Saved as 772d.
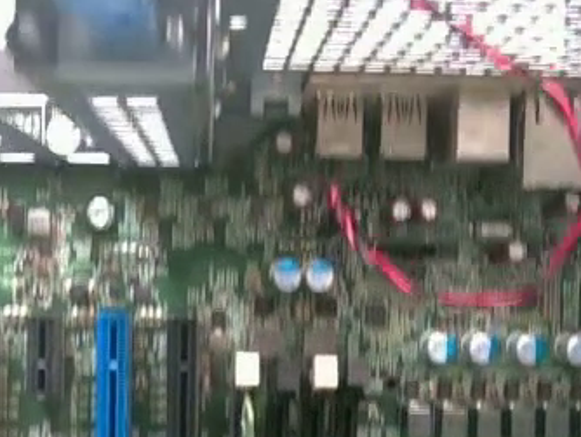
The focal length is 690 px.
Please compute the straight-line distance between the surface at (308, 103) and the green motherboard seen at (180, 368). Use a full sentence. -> As the crow flies, the surface at (308, 103) to the green motherboard seen at (180, 368) is 8.4 centimetres.
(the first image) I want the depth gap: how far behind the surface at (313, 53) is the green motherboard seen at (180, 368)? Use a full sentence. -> The distance from the camera to the green motherboard seen at (180, 368) exceeds that to the surface at (313, 53) by 3.9 centimetres.
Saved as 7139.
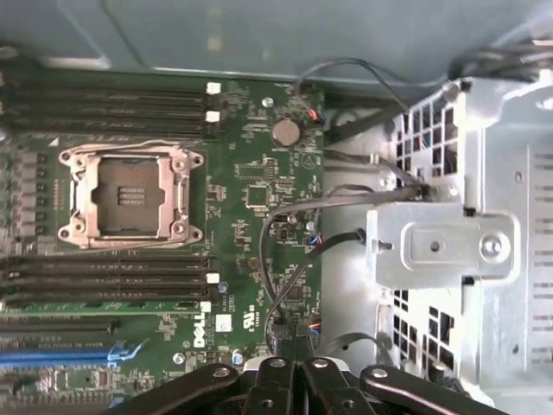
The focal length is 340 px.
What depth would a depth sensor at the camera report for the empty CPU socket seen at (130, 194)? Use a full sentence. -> The empty CPU socket seen at (130, 194) sits 24.8 centimetres from the camera.
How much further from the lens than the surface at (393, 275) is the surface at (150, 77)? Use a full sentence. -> With the surface at (393, 275) set to zero depth, the surface at (150, 77) sits at 6.3 centimetres.
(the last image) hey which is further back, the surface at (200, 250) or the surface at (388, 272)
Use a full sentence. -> Comparing the surface at (200, 250) with the surface at (388, 272), the object at greater depth is the surface at (200, 250).
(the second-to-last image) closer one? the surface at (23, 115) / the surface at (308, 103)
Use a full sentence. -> Of the surface at (23, 115) and the surface at (308, 103), the camera is closer to the surface at (23, 115).
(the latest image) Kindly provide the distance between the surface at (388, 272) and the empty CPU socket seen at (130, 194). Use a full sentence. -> A straight line from the surface at (388, 272) to the empty CPU socket seen at (130, 194) would be 18.4 centimetres long.
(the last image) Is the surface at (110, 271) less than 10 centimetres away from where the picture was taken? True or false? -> False.
